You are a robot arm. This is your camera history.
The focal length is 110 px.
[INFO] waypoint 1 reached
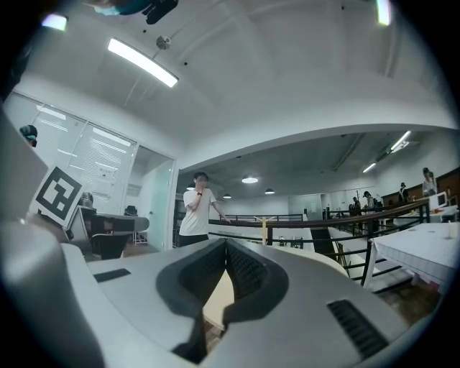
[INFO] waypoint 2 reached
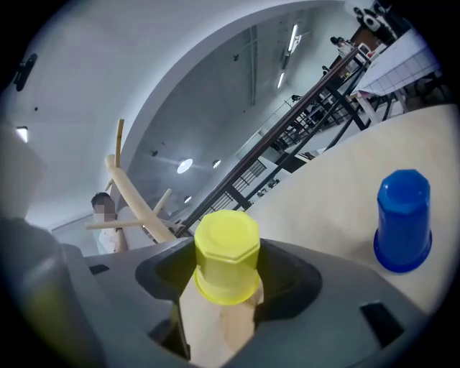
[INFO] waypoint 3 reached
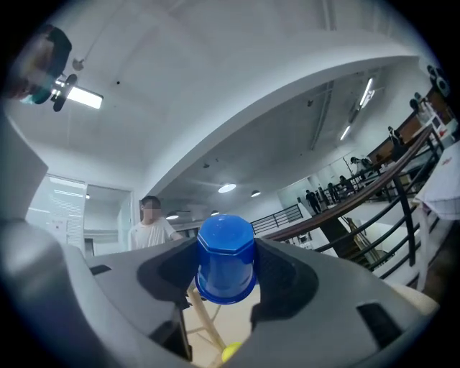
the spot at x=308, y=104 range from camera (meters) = 1.83
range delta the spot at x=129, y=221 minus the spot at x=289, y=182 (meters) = -4.07
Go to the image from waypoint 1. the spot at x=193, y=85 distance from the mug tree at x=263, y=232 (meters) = 2.70
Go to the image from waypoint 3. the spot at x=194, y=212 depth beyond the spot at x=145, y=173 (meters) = 3.10
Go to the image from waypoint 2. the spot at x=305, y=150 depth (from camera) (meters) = 3.83
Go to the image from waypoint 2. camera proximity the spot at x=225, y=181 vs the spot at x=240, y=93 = spot at x=225, y=181
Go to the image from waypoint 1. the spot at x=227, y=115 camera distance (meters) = 2.14
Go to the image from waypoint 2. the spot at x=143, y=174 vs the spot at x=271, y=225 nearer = spot at x=271, y=225
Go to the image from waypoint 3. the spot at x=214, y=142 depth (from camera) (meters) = 1.27
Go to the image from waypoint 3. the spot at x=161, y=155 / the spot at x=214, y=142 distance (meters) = 1.13
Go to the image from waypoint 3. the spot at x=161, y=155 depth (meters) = 1.73
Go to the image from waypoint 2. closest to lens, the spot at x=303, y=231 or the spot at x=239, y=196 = spot at x=303, y=231
